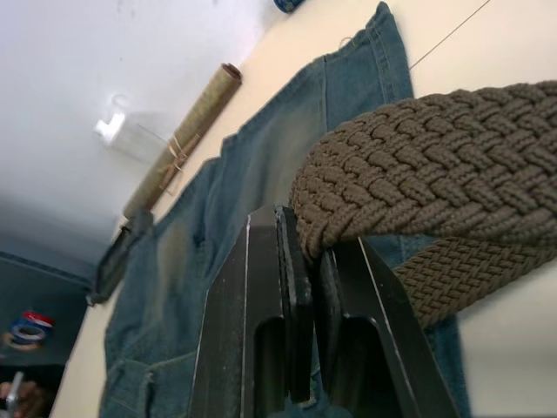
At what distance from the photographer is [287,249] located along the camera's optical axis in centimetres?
6.8

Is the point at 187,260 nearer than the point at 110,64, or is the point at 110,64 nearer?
the point at 187,260

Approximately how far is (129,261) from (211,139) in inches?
10.24

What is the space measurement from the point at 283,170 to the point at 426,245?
0.18 m

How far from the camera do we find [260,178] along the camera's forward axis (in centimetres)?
35.5

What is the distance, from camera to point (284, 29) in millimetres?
539

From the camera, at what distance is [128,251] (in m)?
0.62

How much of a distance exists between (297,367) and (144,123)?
74.6 centimetres

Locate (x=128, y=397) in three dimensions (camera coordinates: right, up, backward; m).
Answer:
(-0.172, -0.222, -0.390)

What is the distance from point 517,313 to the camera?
0.428 ft

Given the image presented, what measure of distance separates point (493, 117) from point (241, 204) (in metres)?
0.31

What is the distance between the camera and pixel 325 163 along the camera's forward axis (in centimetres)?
7.3

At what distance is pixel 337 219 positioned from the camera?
0.210ft

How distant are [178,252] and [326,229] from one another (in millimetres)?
423

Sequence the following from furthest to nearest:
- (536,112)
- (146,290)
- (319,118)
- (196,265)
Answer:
(146,290) → (196,265) → (319,118) → (536,112)

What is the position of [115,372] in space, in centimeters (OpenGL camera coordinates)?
(-21.3, -22.0, -44.4)

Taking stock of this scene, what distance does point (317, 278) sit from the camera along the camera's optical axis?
0.07m

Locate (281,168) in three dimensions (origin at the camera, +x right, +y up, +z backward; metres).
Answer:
(0.004, 0.036, -0.333)

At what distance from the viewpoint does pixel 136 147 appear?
0.70 metres

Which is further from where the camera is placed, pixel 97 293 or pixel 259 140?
pixel 97 293

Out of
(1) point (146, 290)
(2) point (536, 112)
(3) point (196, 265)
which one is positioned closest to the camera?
(2) point (536, 112)

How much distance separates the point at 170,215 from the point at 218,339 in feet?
1.77

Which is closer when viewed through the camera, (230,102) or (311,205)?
(311,205)
